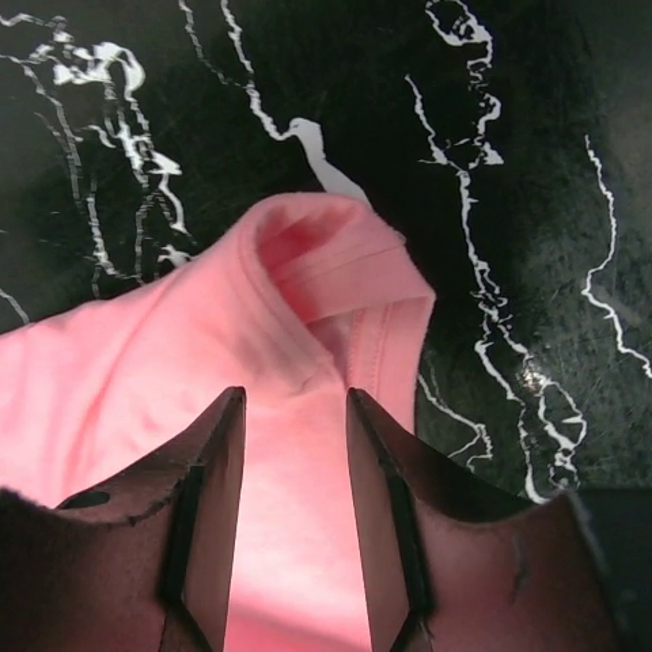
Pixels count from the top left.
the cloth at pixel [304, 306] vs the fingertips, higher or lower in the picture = higher
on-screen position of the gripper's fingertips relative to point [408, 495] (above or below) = above
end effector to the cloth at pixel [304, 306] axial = 0.026 meters
